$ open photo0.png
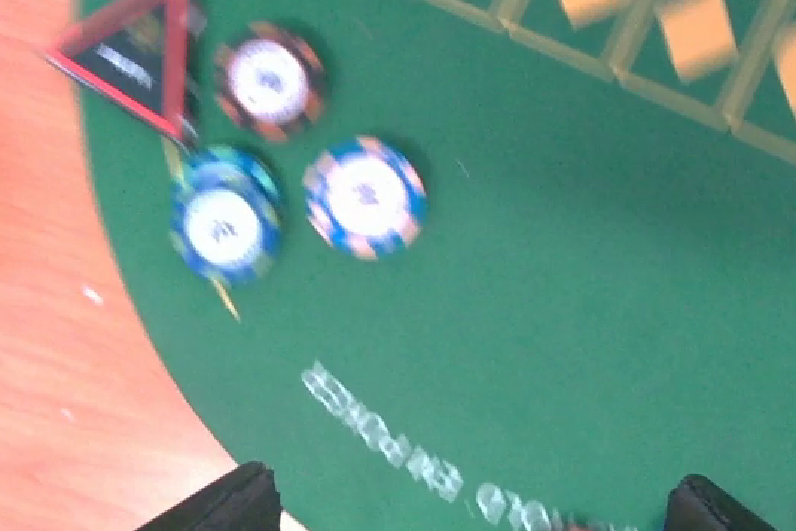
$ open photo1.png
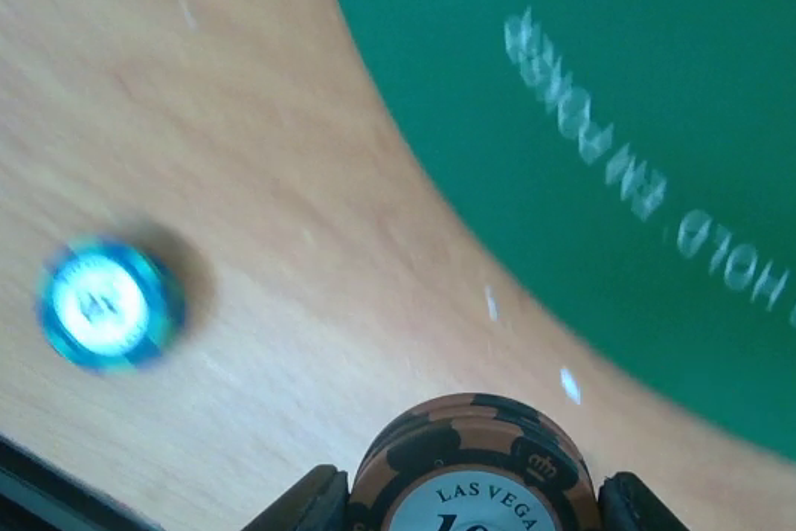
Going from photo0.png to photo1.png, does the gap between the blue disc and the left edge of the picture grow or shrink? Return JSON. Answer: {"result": "shrink"}
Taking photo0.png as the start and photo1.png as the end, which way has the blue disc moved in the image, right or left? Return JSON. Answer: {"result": "left"}
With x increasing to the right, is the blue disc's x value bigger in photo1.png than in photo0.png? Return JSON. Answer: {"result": "no"}
